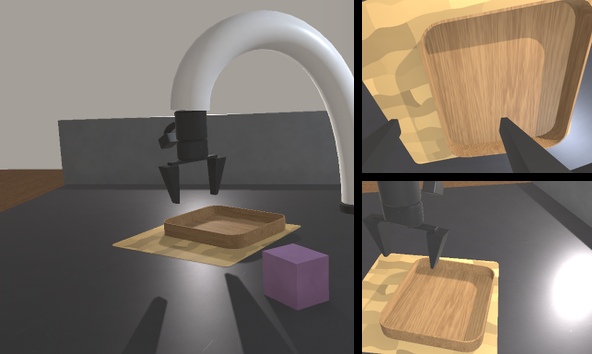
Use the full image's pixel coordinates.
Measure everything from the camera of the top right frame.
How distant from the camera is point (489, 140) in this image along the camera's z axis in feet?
0.809

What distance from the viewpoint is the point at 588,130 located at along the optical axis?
0.268 metres

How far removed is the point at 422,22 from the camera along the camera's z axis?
0.511 feet

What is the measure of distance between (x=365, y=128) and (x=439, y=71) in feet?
0.566

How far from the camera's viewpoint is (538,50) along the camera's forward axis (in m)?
0.188

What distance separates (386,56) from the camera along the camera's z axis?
0.539 feet

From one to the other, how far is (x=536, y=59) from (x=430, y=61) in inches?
5.54

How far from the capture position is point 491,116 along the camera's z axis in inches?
8.83

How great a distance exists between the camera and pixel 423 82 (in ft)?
0.613

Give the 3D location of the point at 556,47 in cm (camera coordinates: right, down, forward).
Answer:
(9.7, -4.8, 19.0)

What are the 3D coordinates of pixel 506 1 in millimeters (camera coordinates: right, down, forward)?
(31, -94, 162)

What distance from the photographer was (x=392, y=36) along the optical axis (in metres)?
0.156

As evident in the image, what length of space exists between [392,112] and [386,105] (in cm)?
1.6

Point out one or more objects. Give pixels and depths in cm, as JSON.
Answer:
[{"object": "tray", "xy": [508, 71], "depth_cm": 19.5}]
